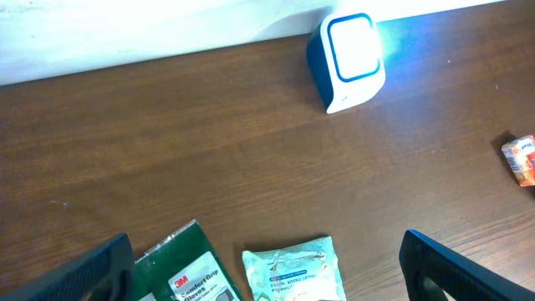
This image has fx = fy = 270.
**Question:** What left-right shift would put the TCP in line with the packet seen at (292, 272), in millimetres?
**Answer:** Right: 31 millimetres

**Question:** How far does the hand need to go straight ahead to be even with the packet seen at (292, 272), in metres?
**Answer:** 0.167 metres

